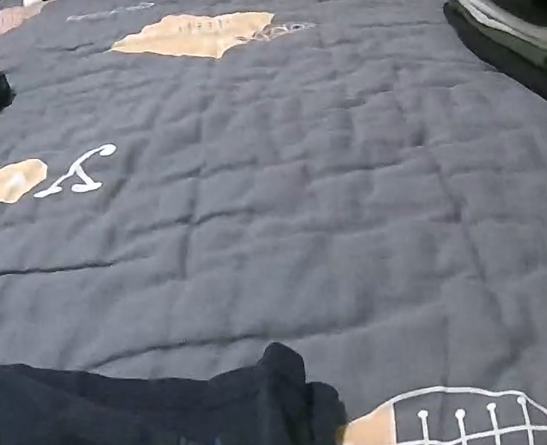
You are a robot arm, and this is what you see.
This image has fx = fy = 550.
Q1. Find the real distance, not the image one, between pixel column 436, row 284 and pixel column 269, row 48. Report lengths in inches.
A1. 16.8 inches

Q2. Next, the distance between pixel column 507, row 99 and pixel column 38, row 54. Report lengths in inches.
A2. 26.0 inches

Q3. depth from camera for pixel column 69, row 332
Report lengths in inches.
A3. 10.6 inches

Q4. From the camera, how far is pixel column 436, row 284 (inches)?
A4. 10.3 inches

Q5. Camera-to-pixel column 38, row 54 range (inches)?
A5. 30.3 inches

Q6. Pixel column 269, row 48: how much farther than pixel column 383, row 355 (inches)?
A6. 15.1 inches

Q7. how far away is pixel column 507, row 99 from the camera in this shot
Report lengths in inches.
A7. 16.6 inches

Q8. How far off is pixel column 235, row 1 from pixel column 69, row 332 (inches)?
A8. 28.0 inches

